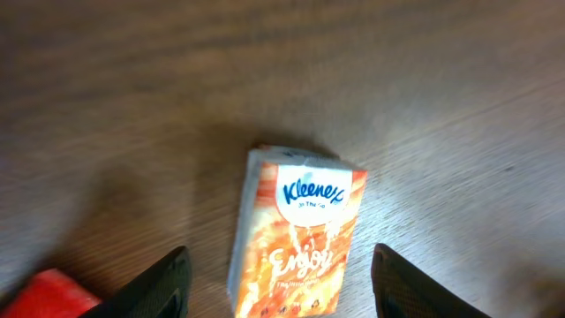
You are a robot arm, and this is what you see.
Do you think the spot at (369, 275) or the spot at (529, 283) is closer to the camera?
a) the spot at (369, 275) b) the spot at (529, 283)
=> a
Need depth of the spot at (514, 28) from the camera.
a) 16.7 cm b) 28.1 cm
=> a
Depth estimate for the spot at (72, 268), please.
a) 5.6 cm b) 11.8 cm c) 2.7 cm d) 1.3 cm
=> b
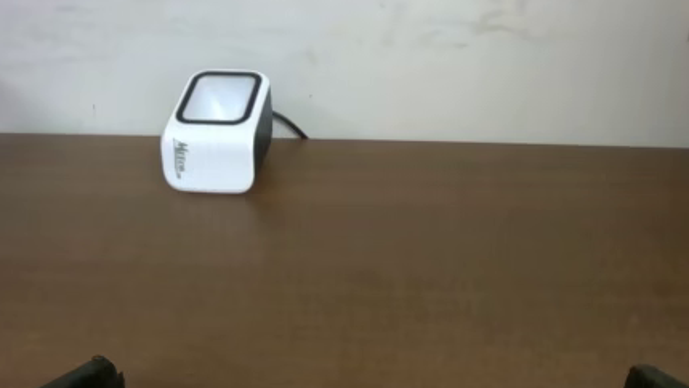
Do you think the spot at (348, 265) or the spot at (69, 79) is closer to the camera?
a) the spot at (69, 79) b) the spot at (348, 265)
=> b
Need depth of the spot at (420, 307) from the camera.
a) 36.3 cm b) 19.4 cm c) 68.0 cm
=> a
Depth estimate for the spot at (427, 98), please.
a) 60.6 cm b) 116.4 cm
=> a
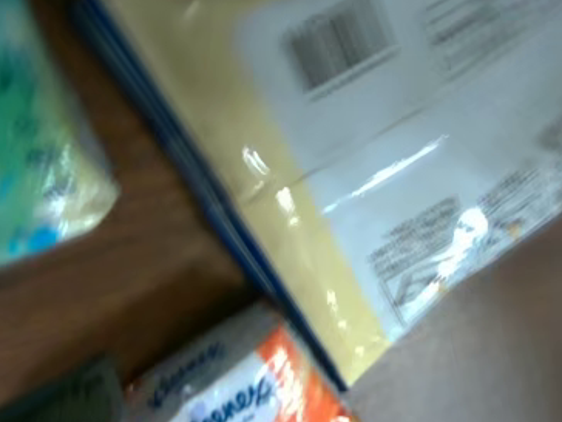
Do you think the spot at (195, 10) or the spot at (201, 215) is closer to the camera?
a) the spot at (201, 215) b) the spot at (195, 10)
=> b
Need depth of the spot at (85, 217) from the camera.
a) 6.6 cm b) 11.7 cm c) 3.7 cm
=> b
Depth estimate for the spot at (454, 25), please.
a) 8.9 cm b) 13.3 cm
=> b
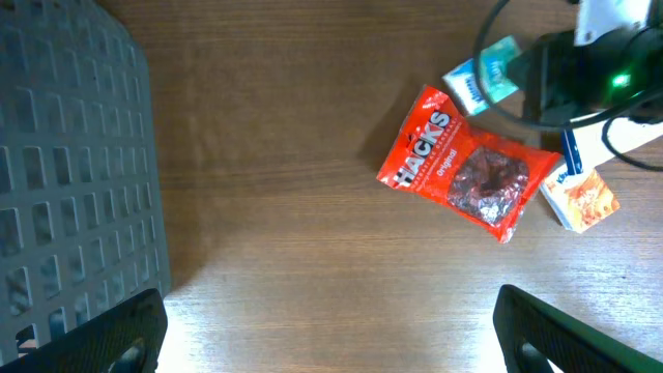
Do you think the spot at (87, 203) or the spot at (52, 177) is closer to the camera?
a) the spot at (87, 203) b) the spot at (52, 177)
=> b
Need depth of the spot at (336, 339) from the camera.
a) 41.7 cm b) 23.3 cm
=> a
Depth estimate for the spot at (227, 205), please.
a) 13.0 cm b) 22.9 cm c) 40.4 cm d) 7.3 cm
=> c
